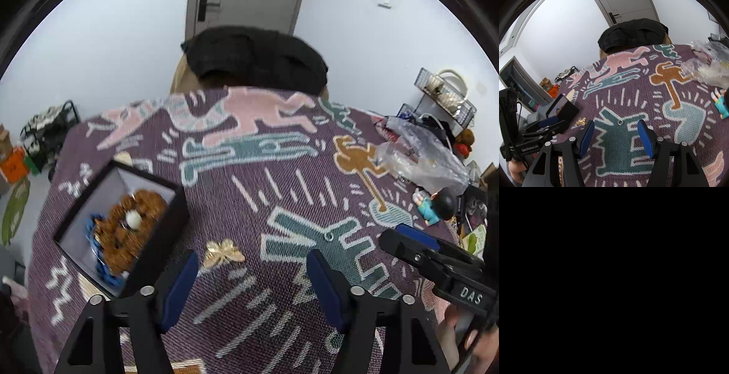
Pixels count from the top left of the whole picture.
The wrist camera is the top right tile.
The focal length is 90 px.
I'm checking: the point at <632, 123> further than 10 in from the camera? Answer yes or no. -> No
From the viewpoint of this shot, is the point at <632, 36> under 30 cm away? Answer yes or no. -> No
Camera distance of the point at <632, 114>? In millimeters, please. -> 206 mm
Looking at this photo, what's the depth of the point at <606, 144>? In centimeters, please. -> 18.3 cm
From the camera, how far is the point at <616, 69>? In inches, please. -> 14.2 in
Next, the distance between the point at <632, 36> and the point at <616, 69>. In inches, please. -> 12.7 in
